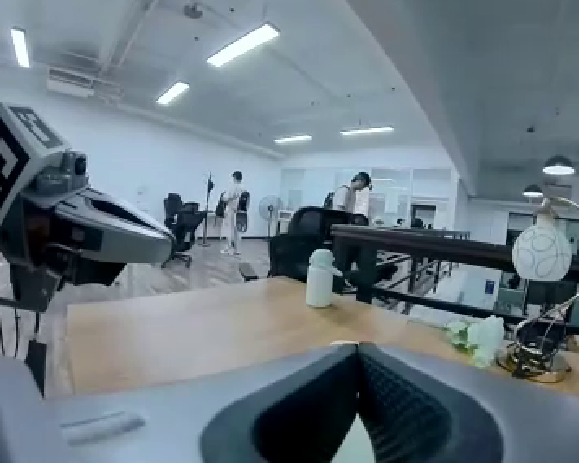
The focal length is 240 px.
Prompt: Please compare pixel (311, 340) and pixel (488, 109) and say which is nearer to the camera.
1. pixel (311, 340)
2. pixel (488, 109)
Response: 1

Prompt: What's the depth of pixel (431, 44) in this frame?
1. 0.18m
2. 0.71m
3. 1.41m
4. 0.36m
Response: 3

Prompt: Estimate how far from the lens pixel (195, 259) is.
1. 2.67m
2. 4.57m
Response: 2

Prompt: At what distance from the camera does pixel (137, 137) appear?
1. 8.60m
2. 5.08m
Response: 2

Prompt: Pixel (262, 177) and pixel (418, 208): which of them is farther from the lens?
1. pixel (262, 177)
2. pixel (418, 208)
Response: 1

